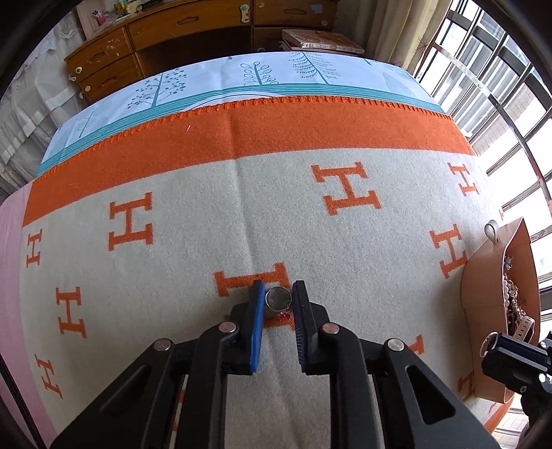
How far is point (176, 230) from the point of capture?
138 mm

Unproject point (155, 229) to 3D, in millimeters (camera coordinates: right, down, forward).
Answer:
(-87, -4, 137)

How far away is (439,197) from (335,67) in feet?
0.737

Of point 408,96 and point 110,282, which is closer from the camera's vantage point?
point 110,282

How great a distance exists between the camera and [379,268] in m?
0.135

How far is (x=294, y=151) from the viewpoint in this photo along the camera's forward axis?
0.535ft

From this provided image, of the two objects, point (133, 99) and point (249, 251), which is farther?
point (133, 99)

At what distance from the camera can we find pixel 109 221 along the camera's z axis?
0.137 m

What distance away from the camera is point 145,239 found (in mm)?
134

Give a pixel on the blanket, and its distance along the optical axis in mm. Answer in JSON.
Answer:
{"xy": [193, 241], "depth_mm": 136}

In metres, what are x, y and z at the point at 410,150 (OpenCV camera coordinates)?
(0.140, -0.087, 0.175)

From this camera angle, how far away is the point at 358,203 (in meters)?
0.150

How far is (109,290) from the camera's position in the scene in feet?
0.395

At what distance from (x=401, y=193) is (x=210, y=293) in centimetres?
16.8

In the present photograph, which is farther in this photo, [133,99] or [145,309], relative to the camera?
[133,99]

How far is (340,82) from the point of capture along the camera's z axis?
0.208 metres

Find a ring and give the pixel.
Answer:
(277,298)

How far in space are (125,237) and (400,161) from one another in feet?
0.812

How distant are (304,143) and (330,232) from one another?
0.261 ft
